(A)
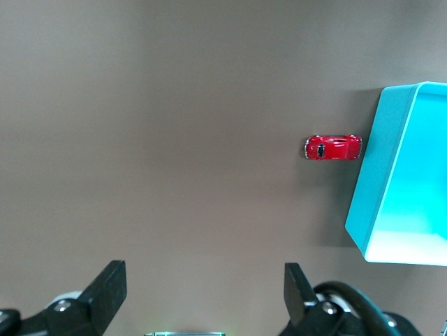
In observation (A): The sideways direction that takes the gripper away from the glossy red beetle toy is left.
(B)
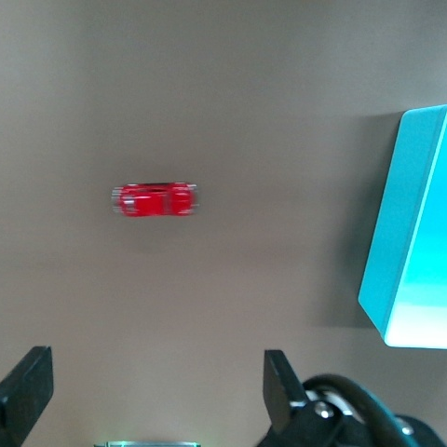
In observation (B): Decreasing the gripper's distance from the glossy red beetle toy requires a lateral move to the left.
